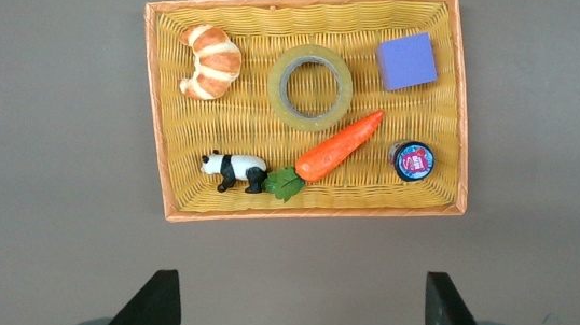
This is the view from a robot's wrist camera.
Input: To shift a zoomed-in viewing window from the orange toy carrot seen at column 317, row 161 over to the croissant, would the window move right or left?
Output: left
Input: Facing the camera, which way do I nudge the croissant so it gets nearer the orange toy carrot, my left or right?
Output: left
